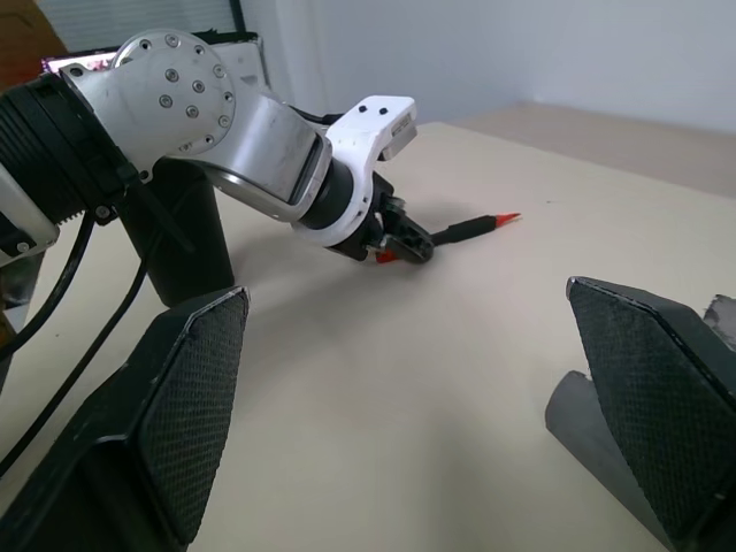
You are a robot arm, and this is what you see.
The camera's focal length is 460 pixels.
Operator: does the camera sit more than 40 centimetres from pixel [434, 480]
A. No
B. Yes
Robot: A
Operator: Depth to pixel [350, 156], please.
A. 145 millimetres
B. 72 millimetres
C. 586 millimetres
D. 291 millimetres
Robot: D
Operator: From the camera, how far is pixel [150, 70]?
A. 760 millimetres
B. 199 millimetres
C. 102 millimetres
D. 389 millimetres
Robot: B
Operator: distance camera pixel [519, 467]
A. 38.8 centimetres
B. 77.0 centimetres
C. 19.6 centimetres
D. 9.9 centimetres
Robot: C
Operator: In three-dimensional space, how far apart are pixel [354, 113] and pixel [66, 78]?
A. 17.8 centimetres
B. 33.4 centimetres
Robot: A
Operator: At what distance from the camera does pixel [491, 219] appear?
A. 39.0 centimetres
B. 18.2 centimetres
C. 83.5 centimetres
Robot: A
